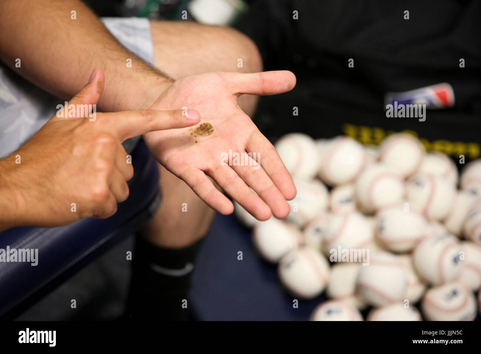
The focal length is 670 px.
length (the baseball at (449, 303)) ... 7.4 cm
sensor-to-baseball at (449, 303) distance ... 89.5 cm
